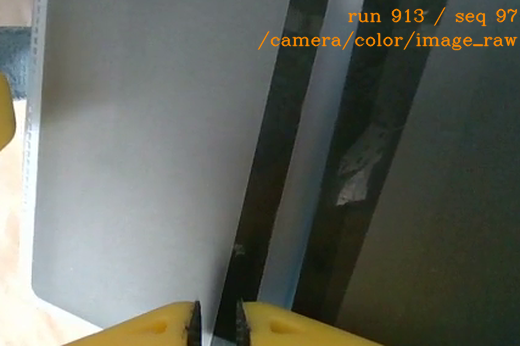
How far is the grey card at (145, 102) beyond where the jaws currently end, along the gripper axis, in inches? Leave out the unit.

0.7

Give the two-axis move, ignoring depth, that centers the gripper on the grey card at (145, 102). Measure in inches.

0.6 left, 1.5 up

